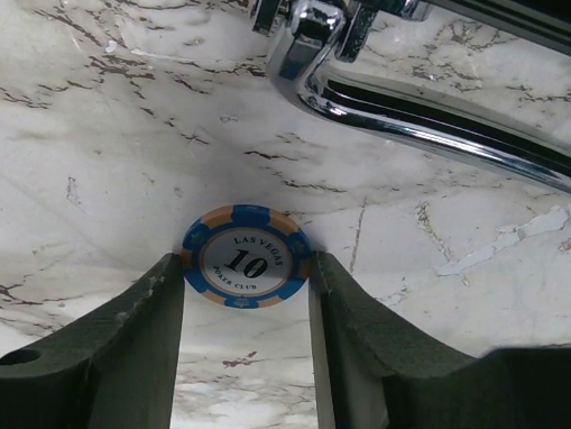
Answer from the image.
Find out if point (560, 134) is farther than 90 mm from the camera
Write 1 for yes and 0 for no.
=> 1
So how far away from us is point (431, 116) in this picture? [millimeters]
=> It's about 114 mm away.
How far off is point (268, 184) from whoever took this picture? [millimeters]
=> Close to 134 mm.
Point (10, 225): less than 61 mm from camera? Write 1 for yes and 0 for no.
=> 0
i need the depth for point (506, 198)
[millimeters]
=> 139 mm.
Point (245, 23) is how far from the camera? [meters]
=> 0.108 m.
